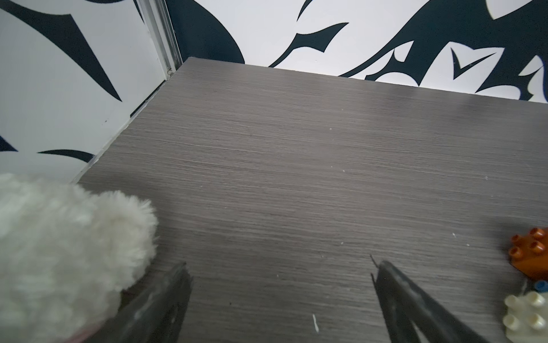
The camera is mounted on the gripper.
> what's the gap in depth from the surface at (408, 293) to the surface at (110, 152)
Just about 154 mm.
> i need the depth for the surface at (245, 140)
I'd estimate 257 mm.
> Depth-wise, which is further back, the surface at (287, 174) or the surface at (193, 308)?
My answer is the surface at (287, 174).
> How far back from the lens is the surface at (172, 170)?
That's 216 mm.
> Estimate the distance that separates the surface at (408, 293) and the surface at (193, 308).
139 mm or so.
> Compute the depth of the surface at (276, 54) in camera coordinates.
The surface at (276, 54) sits about 402 mm away.
